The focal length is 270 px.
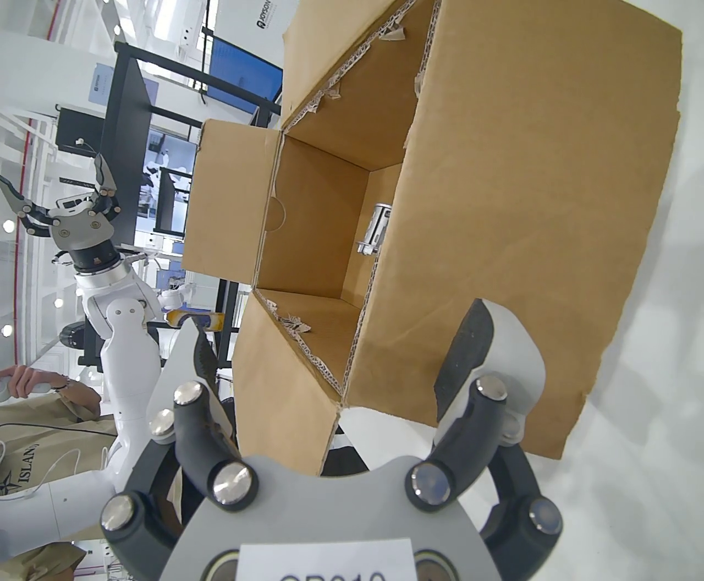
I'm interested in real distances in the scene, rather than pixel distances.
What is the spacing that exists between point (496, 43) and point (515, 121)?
3.6cm

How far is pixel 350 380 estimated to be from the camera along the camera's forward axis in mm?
145

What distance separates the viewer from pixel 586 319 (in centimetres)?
14.3

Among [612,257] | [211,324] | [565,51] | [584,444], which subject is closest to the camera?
[565,51]

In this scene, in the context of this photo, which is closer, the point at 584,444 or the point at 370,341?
the point at 370,341

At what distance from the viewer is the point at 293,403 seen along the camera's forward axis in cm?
19.2

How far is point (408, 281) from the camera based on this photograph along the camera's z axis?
0.439 feet

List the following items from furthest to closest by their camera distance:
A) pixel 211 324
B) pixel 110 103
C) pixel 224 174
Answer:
1. pixel 211 324
2. pixel 110 103
3. pixel 224 174

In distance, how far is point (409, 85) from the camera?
203mm

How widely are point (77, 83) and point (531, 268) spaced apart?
183.90 inches

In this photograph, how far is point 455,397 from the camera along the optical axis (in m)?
0.078

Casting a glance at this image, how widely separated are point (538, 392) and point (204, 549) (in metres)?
0.089

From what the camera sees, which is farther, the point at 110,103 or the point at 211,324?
the point at 211,324

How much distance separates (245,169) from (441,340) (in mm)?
365

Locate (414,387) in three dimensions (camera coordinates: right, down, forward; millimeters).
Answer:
(37, 55, 146)

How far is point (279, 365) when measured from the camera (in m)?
0.228

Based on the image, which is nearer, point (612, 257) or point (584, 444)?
point (612, 257)

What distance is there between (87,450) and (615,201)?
112.6cm

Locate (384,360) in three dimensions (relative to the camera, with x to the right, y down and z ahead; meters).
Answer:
(0.020, 0.039, 0.142)

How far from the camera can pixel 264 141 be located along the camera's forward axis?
37.1 centimetres

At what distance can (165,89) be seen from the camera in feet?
9.839

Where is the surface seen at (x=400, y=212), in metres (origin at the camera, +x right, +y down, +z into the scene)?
(0.026, -0.036, 0.127)

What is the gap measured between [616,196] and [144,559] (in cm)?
22.5
